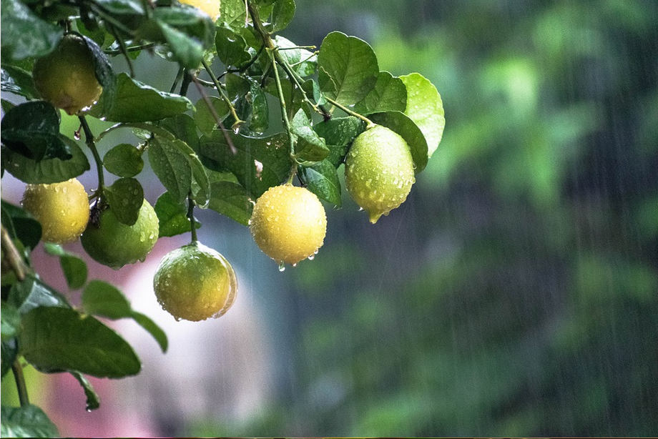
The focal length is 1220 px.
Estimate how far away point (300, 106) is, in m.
0.779
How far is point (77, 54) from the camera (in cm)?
67.6
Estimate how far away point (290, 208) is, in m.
0.763
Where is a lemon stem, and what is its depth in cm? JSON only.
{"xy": [94, 154], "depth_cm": 75.5}
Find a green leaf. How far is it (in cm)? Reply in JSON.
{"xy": [74, 344], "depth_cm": 66.3}
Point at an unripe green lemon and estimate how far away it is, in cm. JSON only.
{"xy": [379, 171], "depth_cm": 75.7}
